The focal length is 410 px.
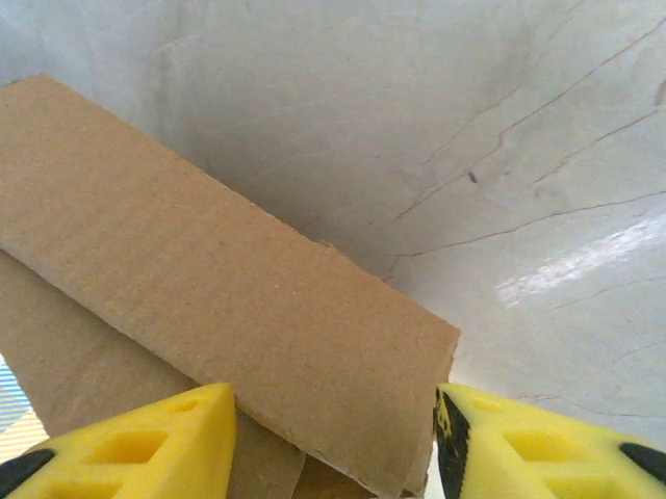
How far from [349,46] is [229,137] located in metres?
0.07

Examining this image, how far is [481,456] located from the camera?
0.07 meters

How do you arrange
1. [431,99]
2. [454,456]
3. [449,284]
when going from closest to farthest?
[454,456], [431,99], [449,284]

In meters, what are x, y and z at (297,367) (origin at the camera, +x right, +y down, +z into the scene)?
(-0.007, 0.028, 0.098)

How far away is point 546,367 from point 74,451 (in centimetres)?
15.6

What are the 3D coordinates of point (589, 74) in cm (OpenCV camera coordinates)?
(6.2, -4.2, 9.6)

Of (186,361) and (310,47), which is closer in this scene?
(186,361)

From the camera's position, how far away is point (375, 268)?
0.564ft

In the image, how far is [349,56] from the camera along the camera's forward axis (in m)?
0.12

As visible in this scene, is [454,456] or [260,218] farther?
[260,218]

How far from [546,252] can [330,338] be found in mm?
76

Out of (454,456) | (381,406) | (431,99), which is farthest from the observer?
(431,99)

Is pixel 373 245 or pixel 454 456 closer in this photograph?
pixel 454 456

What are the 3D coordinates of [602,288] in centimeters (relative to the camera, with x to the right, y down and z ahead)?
(8.5, 1.2, 12.7)

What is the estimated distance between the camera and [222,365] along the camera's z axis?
95 mm

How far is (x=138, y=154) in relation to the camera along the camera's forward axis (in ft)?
0.39

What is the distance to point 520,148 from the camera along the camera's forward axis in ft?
0.37

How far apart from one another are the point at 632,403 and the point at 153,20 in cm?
22.6

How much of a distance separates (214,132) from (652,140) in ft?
0.48

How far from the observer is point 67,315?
0.10 metres

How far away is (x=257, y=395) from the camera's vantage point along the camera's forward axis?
3.64 inches

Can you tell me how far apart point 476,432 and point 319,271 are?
5.8 cm

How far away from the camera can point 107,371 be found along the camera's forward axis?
0.10 meters
